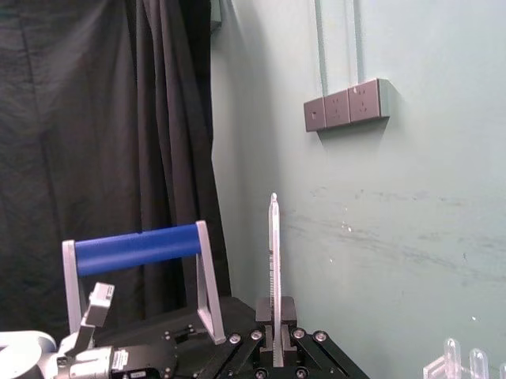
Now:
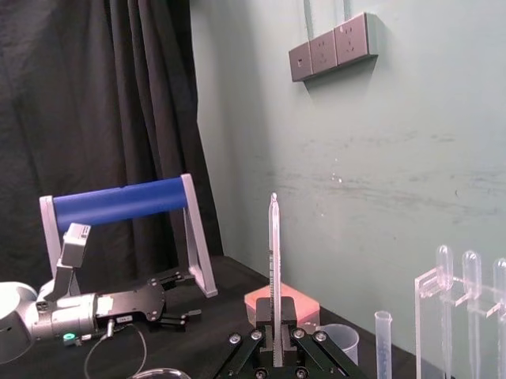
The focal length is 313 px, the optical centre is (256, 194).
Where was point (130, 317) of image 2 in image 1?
[144, 373]
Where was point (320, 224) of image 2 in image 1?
[328, 269]
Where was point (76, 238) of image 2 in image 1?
[101, 300]
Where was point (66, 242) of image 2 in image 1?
[91, 304]
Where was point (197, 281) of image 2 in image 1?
[206, 326]
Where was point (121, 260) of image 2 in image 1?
[129, 292]
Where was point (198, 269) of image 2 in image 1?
[207, 312]
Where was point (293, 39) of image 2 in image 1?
[308, 92]
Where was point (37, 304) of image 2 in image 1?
[58, 359]
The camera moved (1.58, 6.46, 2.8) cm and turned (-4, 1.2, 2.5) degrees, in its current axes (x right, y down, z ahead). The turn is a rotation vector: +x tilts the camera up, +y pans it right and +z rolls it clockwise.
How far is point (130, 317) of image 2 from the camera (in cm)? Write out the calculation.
In image 1: (144, 373)
Lens distortion: small
Without the rotation = (144, 373) rotated by (4, -1.2, -2.5) degrees = (148, 351)
Shift in y = 351 - 317 = 34 px
Pixels from centre = 351 - 194 = 157 px
Depth = (focal length * move down - pixels from centre * move ahead) / shift = (313 * 6.46 - 157 * 2.8) / 34 = (2021.98 - 439.6) / 34 = 1582.38 / 34 = 46.5 cm
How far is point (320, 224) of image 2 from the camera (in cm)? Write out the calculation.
In image 1: (328, 269)
Lens distortion: small
Without the rotation = (328, 269) rotated by (4, -1.2, -2.5) degrees = (323, 243)
Shift in y = 243 - 224 = 19 px
Pixels from centre = 243 - 194 = 49 px
Depth = (focal length * move down - pixels from centre * move ahead) / shift = (313 * 6.46 - 49 * 2.8) / 19 = (2021.98 - 137.2) / 19 = 1884.78 / 19 = 99.2 cm
